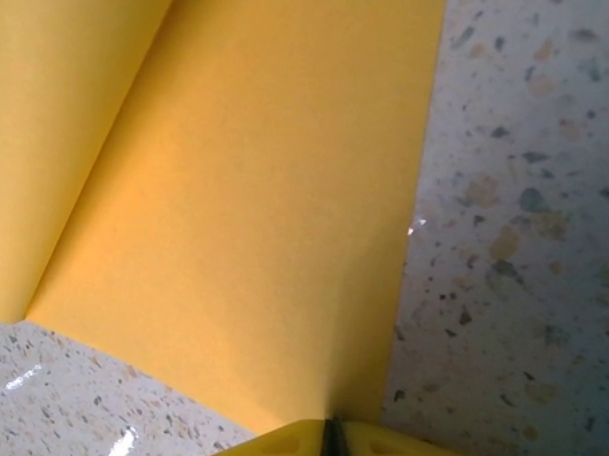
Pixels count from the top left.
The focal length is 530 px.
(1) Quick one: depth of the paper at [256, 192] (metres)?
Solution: 0.081 metres.
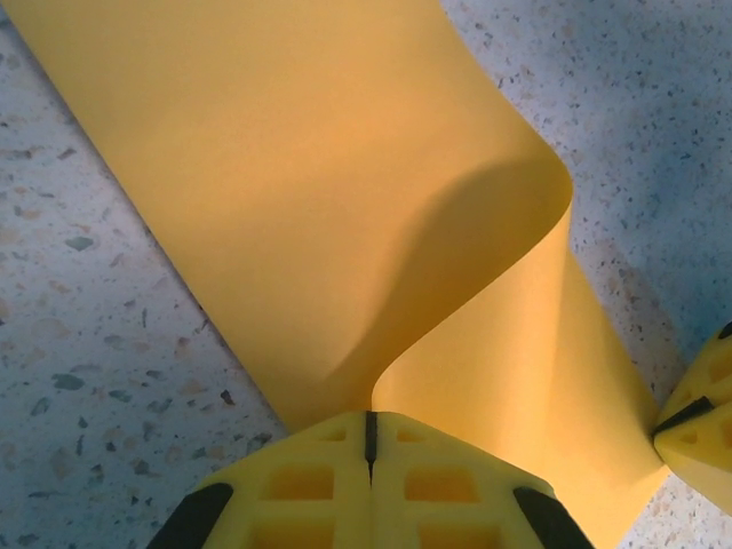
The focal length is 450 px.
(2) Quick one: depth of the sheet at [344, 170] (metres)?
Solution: 0.104 metres.
